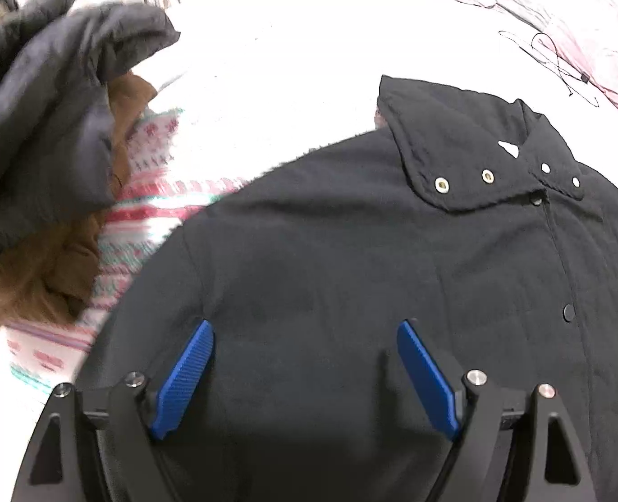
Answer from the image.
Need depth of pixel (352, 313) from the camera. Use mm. About 142 millimeters from the camera.
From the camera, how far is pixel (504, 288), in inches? Roughly 5.7 inches.
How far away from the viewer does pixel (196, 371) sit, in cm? 9.6 centimeters.
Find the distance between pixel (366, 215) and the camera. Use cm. Depth: 16.3 centimeters.
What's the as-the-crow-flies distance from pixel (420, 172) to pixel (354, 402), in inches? roughly 5.7 inches
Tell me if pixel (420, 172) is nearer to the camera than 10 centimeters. no
